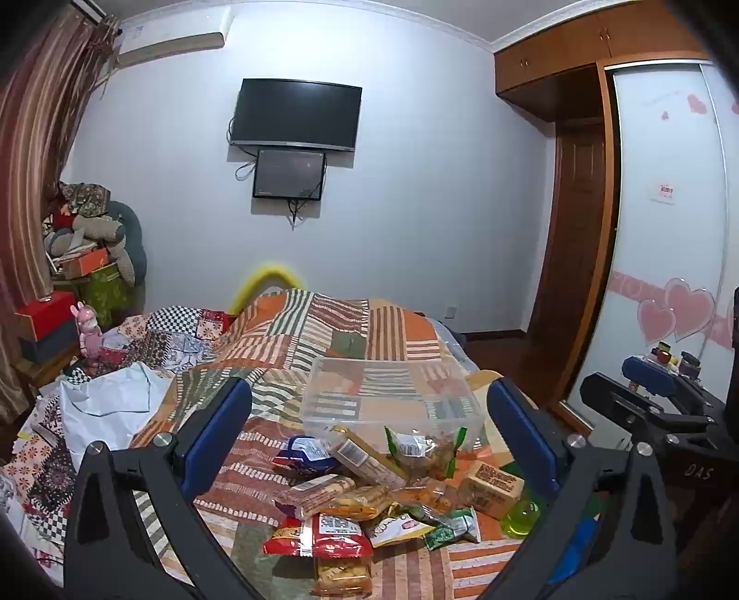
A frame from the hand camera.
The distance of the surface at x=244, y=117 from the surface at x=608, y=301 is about 218 cm.
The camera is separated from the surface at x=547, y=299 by 207 cm.
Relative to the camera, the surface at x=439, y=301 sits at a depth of 205 cm.
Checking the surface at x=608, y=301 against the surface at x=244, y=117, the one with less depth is the surface at x=608, y=301.
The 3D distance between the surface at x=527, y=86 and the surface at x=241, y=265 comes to 229 cm.
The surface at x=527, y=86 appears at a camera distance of 134 cm.
